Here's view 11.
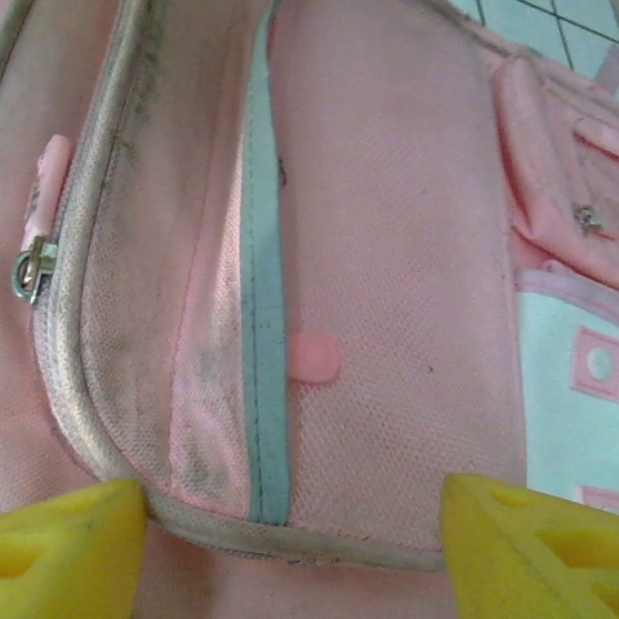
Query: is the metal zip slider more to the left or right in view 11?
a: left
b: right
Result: a
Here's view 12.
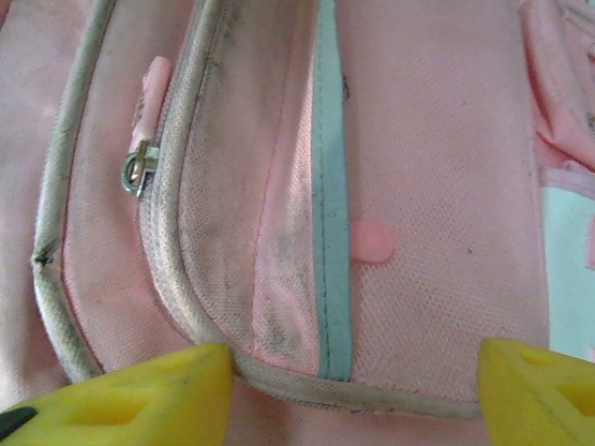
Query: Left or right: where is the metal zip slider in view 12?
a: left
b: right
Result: a
